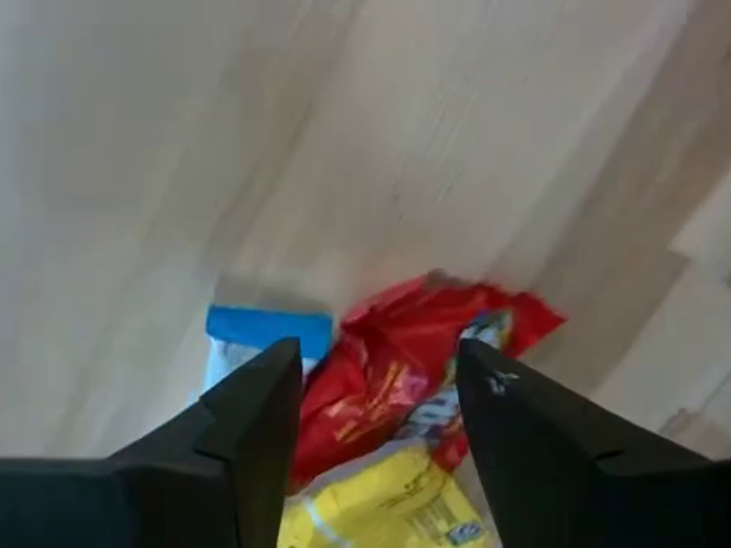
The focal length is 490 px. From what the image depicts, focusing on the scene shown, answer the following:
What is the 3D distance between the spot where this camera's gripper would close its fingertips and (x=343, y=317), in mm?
36

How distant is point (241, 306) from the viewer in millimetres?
138

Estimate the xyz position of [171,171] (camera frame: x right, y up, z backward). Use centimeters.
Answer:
(-5.0, 2.6, -12.4)

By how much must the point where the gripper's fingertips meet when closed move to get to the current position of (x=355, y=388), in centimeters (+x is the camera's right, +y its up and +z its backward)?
(-0.7, -1.0, -2.0)

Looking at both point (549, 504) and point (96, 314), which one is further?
point (96, 314)

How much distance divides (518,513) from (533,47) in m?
0.107

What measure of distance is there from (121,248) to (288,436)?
0.246 feet

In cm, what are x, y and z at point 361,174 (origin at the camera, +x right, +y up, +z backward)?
(-0.1, 2.6, -13.0)

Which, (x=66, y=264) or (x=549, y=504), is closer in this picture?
(x=549, y=504)

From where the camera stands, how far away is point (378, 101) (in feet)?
0.409

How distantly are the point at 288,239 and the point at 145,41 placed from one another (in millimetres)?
59

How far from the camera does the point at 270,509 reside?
7.6 centimetres

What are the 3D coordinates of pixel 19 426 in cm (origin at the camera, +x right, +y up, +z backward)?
(-10.5, -4.6, -14.2)

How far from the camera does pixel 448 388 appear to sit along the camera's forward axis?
0.456ft

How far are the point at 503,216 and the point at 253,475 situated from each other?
10.1cm

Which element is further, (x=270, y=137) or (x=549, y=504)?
(x=270, y=137)

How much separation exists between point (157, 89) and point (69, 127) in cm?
2.4

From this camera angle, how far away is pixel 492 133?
5.16 inches

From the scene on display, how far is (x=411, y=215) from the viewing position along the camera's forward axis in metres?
0.136

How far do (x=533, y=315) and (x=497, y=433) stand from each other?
65 millimetres

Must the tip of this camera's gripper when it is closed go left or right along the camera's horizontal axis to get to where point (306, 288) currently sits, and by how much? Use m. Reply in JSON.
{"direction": "left", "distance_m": 0.021}

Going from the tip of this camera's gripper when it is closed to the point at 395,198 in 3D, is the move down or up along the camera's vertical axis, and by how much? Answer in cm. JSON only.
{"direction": "up", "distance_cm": 4.0}

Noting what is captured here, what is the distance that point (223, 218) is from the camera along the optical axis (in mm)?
129

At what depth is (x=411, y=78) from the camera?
124mm

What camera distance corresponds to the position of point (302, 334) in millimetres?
134
